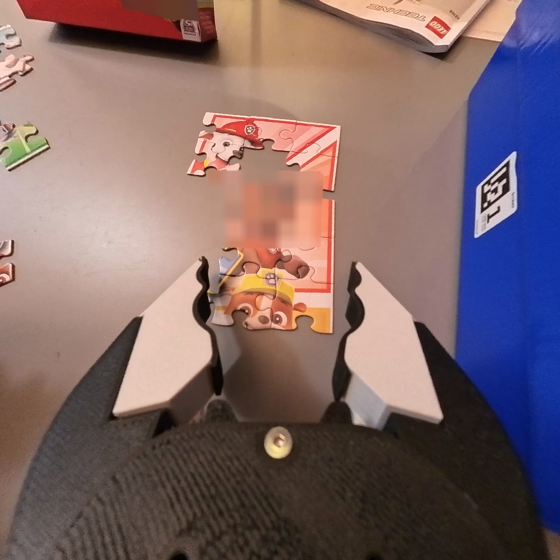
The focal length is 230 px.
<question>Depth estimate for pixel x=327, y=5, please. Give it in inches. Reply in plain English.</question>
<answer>In this image, the depth of pixel x=327, y=5 is roughly 9.6 inches.</answer>
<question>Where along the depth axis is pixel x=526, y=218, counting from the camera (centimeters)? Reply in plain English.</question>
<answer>From the viewpoint of this photo, pixel x=526, y=218 is 11.0 centimeters away.</answer>
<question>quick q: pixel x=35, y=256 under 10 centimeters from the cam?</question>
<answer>No</answer>
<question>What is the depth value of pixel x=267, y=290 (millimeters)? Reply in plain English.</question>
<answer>The z-distance from the camera to pixel x=267, y=290 is 157 millimeters.</answer>
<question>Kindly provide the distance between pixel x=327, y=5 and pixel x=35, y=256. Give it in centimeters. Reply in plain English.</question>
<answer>As the crow flies, pixel x=327, y=5 to pixel x=35, y=256 is 35.5 centimeters.</answer>
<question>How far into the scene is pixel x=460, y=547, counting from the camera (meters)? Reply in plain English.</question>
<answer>Relative to the camera, pixel x=460, y=547 sits at a depth of 0.038 meters.</answer>
